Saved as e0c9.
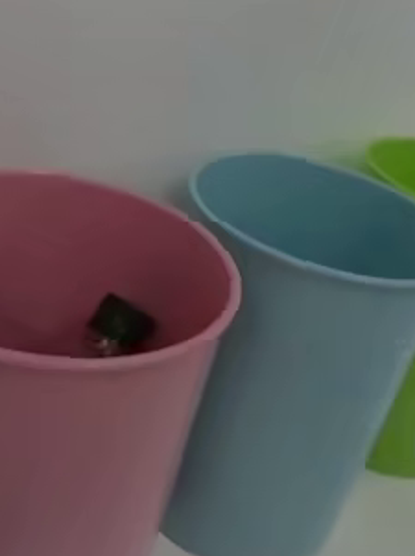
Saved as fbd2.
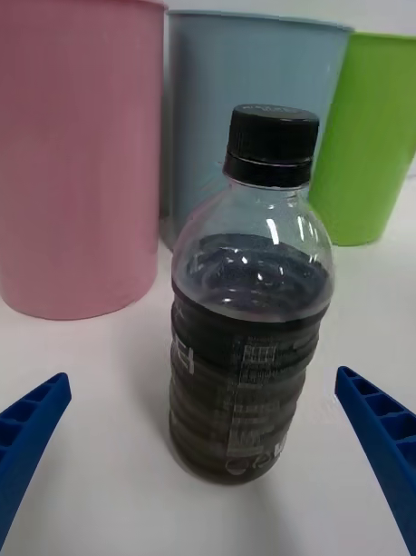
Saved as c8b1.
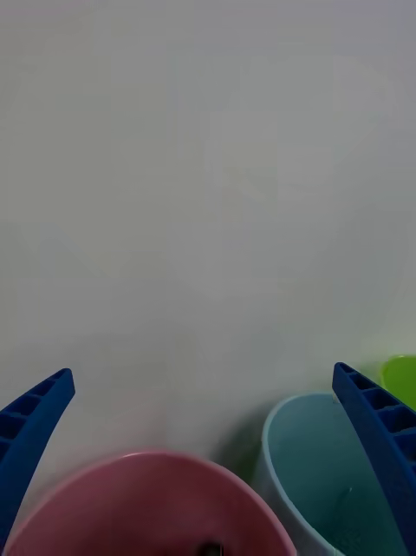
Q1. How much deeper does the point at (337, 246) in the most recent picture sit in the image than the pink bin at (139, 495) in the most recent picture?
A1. Roughly 5.0 cm farther from the camera.

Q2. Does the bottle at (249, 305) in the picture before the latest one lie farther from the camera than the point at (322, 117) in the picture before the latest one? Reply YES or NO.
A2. NO

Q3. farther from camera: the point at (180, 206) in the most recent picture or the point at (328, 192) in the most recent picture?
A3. The point at (328, 192) in the most recent picture sits farther back.

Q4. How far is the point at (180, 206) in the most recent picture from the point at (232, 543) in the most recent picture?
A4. 23.6 cm or so.

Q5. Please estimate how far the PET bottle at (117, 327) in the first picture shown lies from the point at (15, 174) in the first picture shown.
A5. Just about 10.1 cm.

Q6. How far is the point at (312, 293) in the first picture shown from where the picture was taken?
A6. I'd estimate 36.6 cm.

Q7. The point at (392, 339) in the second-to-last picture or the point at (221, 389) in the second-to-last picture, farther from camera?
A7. The point at (392, 339) in the second-to-last picture is further.

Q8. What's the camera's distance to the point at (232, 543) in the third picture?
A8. 23.9 cm.

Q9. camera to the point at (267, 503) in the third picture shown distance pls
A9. The camera is 24.7 cm from the point at (267, 503) in the third picture shown.

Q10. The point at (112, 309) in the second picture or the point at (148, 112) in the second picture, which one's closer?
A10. The point at (148, 112) in the second picture is closer to the camera.

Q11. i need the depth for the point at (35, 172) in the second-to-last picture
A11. 22.3 cm or so.

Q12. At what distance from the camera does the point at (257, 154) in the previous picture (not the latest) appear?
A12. The point at (257, 154) in the previous picture (not the latest) sits about 11.6 cm away.

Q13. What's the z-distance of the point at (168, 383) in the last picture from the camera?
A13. The camera is 25.6 cm from the point at (168, 383) in the last picture.

